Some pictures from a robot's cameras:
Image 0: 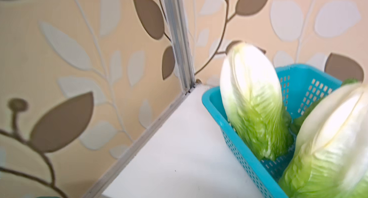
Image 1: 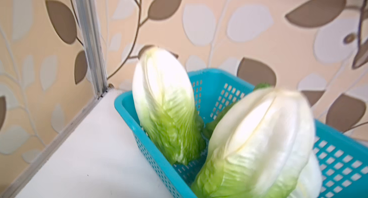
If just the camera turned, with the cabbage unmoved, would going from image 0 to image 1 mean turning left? No
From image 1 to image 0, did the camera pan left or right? Left
